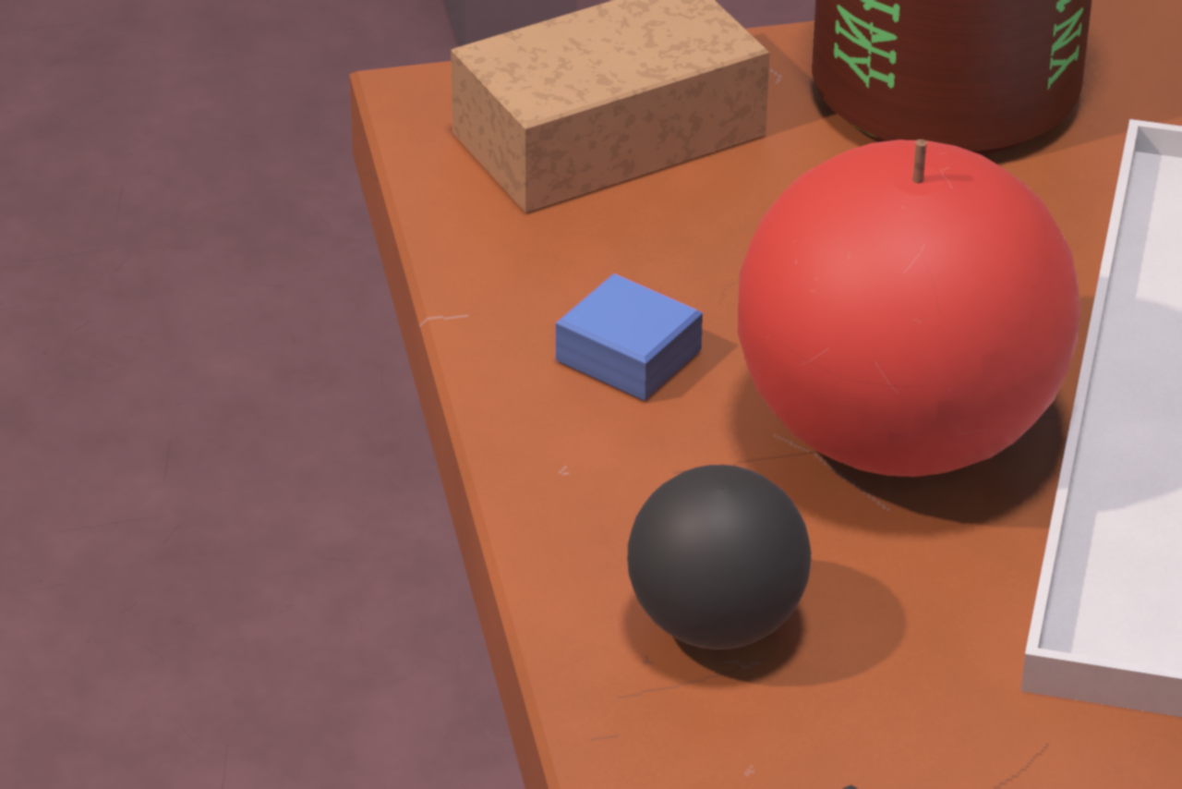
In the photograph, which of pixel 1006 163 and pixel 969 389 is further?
pixel 1006 163

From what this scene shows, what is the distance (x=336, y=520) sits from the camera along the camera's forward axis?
2250mm

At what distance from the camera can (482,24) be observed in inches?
102.30

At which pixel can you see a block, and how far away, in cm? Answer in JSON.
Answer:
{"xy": [629, 336], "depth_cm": 86.1}

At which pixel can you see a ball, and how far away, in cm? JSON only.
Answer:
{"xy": [718, 556], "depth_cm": 77.2}

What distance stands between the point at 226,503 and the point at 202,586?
2.98 inches

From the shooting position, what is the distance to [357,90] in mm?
964

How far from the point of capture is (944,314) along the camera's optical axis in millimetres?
796

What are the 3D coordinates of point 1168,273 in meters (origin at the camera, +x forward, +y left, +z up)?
(0.899, -0.142, 0.030)

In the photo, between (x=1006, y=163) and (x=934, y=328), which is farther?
(x=1006, y=163)

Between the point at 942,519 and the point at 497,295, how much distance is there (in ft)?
0.431

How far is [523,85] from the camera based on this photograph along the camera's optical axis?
3.008 ft

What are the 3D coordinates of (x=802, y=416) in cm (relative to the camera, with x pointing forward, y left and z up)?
(81.7, -4.7, -0.5)

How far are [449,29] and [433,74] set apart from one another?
171.2cm

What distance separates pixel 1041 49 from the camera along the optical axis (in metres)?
0.920

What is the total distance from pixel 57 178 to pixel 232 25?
218 mm

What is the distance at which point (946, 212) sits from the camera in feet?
2.638

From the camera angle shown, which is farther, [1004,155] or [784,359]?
[1004,155]

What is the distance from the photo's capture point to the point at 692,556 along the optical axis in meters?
0.773
